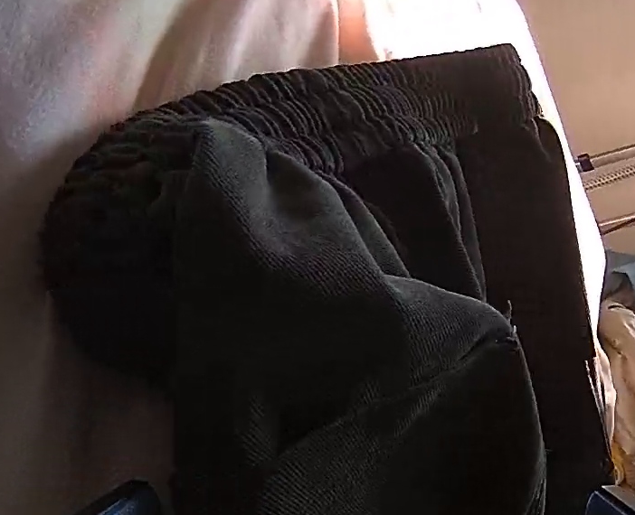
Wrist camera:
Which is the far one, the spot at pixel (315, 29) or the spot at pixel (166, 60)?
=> The spot at pixel (315, 29) is farther.
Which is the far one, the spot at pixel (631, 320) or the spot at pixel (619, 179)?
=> The spot at pixel (619, 179) is farther.
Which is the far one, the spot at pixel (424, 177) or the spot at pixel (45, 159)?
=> The spot at pixel (424, 177) is farther.
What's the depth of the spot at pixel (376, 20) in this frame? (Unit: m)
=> About 0.37 m from the camera.
